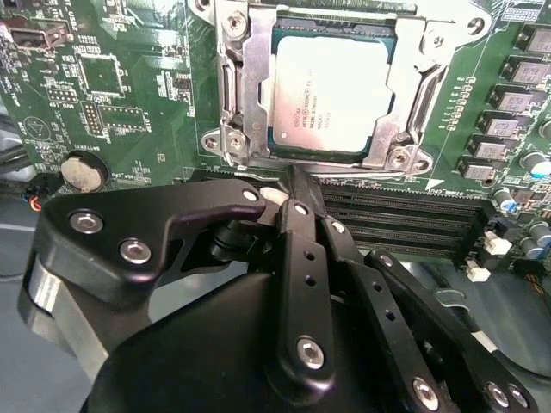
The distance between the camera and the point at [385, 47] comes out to 4.6 inches.
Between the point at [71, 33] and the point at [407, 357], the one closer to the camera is the point at [407, 357].
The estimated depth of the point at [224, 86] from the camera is 5.3 inches.
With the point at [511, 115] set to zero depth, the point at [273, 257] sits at -1.3 inches.
